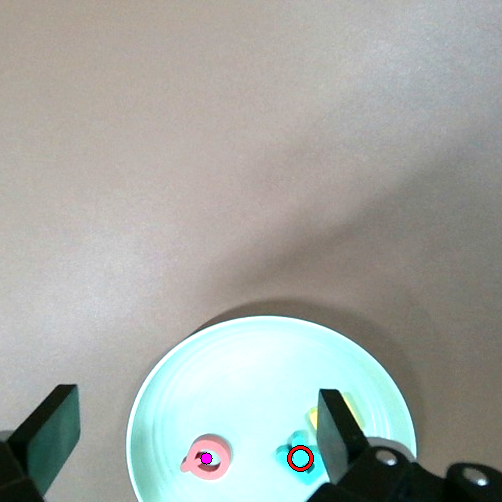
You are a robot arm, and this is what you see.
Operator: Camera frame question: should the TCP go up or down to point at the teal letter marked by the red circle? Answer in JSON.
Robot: {"result": "down"}
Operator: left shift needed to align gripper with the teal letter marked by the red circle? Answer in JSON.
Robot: {"result": false}
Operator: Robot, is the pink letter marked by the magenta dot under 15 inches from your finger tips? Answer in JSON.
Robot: {"result": true}
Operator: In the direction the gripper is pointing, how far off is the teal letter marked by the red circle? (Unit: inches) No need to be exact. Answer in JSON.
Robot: {"result_in": 5}
